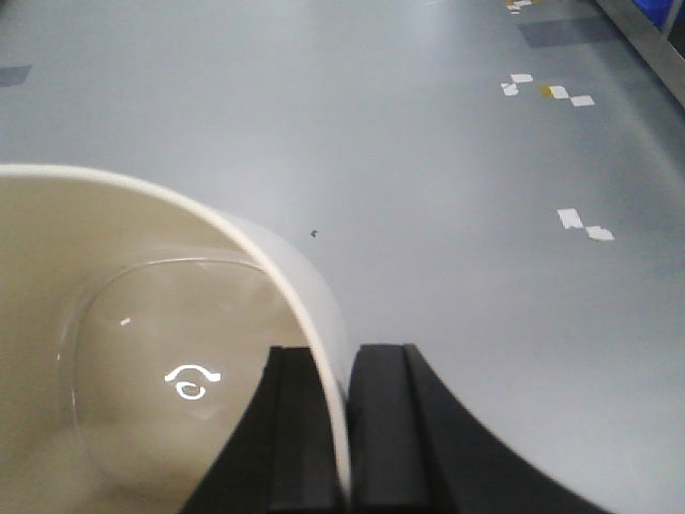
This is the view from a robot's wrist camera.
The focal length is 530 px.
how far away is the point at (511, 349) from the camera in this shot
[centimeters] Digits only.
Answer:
117.1
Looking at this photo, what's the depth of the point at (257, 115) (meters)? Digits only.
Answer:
1.743
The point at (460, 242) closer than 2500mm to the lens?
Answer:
Yes.
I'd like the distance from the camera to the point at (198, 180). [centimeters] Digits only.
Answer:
156.2
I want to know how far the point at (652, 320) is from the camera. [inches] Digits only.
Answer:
46.9
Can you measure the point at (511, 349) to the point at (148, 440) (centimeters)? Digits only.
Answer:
110.1
